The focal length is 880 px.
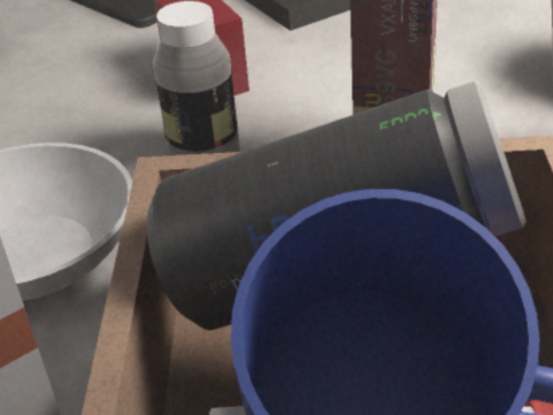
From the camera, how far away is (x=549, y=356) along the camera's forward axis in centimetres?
39.6

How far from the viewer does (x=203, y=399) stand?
0.395 metres

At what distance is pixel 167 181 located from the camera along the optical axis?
0.353 meters

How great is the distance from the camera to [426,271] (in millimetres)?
307

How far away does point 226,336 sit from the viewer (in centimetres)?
42.3
